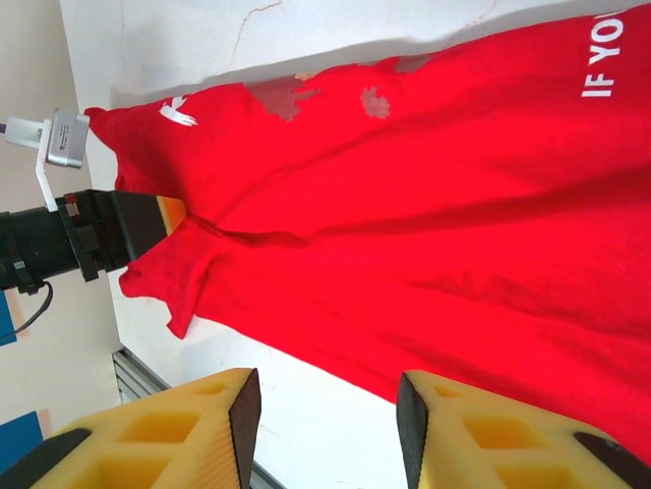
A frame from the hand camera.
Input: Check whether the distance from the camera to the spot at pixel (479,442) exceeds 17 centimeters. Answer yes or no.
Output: No
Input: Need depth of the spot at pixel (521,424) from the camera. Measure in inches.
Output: 2.6 inches
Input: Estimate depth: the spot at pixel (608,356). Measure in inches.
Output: 6.4 inches
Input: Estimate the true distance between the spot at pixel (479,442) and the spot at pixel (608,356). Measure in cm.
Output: 13.0 centimeters
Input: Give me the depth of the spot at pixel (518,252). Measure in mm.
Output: 179 millimeters
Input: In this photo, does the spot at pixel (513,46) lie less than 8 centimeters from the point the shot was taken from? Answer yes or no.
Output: No
